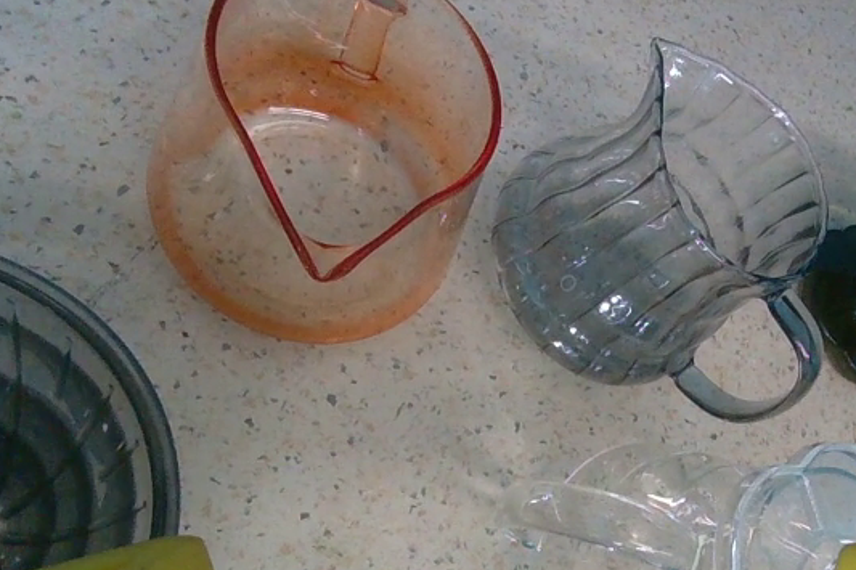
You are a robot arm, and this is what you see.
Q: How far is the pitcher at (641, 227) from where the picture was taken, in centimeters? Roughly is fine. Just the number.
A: 20
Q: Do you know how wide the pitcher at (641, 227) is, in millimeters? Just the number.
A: 114
